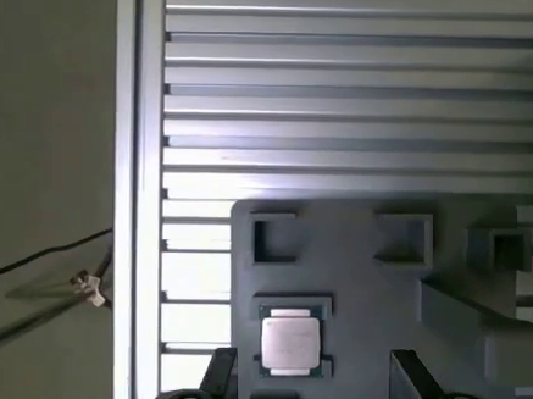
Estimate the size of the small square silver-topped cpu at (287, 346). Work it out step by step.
Real size ~ 4.3 cm
Edge pixels: (261, 346), (320, 346)
Size in pixels = 320 - 261 = 59 px
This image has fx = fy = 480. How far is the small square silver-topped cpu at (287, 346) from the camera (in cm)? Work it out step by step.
Depth = focal length * real size / size in pixels = 480 * 4.3 / 59 = 35.0 cm
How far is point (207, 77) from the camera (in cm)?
36.9
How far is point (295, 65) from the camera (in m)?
0.369
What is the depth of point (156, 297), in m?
0.372
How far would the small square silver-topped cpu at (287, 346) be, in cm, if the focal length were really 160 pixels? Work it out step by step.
Depth = focal length * real size / size in pixels = 160 * 4.3 / 59 = 11.7 cm
